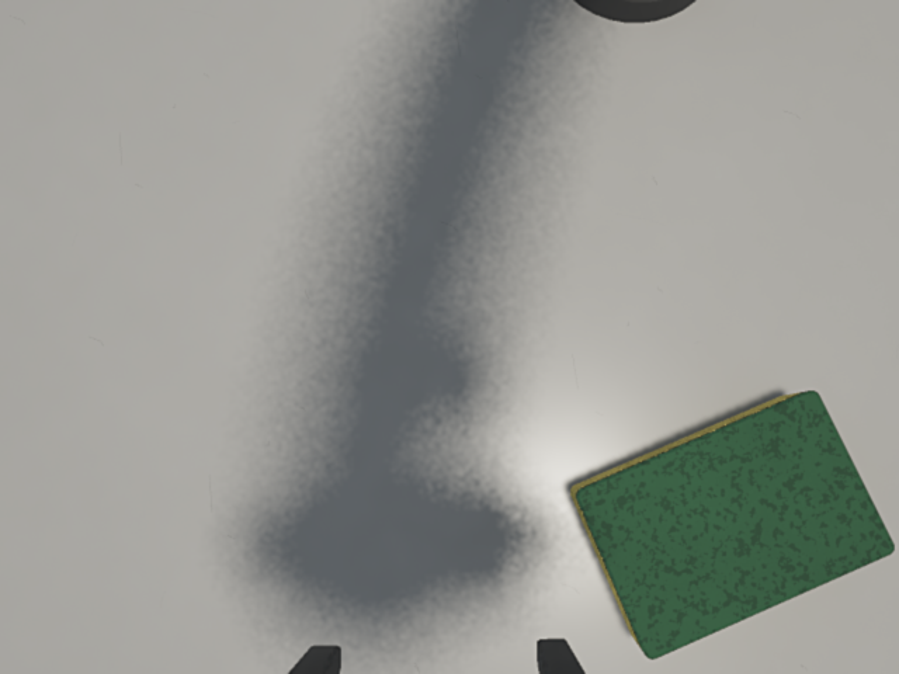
**Please report the distance between the fingertips and the sponge.
A: 12.5 inches
B: 6.9 inches**
B

**Does the direction the gripper faces take it within 1.1 inches of pixel (556, 493)?
A: Yes
B: No**
B

**Along the gripper's forward direction, how far do the fingertips have left to pixel (556, 493)?
A: 3.4 inches
B: 6.7 inches**
B

**Along the hand's own axes, what displacement gets it to pixel (644, 141)?
A: left: 3.5 inches, then up: 6.6 inches, then forward: 7.6 inches
B: right: 3.5 inches, then down: 6.6 inches, then forward: 7.6 inches
C: left: 3.5 inches, then down: 6.6 inches, then forward: 7.6 inches
D: right: 3.5 inches, then up: 6.6 inches, then forward: 7.6 inches**
D

**how to center the jaws on pixel (339, 280)? left or right, up or down, how much
A: right: 2.3 inches, then down: 3.8 inches
B: right: 2.3 inches, then up: 3.8 inches
C: left: 2.3 inches, then up: 3.8 inches
D: left: 2.3 inches, then down: 3.8 inches**
C

